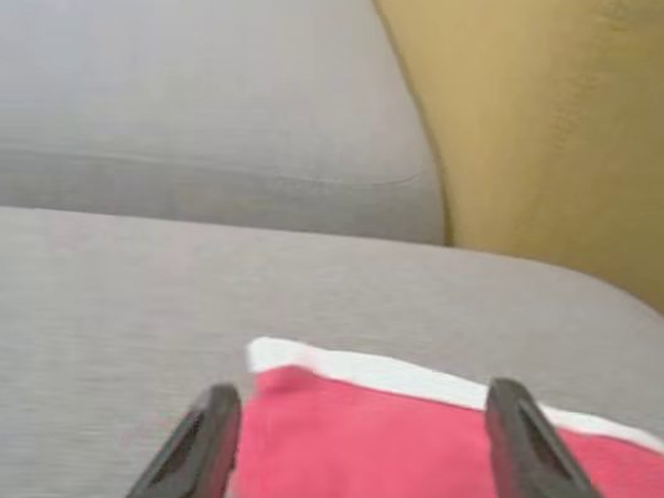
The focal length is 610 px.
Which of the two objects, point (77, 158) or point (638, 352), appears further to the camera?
point (77, 158)

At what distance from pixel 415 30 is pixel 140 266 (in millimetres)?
555

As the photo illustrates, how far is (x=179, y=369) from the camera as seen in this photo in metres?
0.237

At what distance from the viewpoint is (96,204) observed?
1.502 feet

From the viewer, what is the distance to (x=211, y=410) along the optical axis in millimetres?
100

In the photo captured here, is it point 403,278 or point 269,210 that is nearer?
point 403,278

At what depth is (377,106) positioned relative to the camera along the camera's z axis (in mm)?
586

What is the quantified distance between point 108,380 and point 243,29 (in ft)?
1.653

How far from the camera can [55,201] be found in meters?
0.454

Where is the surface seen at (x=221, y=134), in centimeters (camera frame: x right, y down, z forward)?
(-8.3, -8.4, 48.7)

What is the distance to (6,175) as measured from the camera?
0.449 m

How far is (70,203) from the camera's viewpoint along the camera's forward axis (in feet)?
1.495

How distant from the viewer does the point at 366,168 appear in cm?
50.9

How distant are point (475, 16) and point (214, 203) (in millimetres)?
277

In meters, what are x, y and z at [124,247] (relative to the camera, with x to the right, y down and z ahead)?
(-0.101, 0.000, 0.308)

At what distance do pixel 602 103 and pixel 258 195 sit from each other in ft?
0.808

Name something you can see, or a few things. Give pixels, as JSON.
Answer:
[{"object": "white band", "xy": [397, 376]}]

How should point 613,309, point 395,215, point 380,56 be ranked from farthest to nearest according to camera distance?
point 380,56, point 395,215, point 613,309
